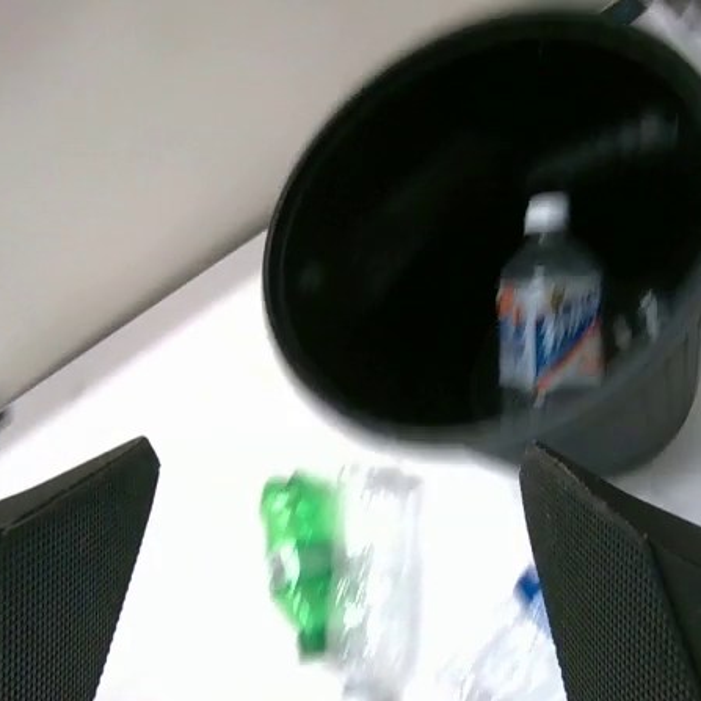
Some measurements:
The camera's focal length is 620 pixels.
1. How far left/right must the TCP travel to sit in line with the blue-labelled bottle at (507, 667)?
right 11.9 centimeters
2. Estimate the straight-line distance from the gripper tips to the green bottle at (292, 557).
41.7 centimeters
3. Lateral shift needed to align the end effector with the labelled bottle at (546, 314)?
right 13.2 centimeters
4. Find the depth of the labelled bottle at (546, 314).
42.6 centimeters
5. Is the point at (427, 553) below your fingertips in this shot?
yes
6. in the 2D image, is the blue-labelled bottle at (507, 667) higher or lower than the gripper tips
lower
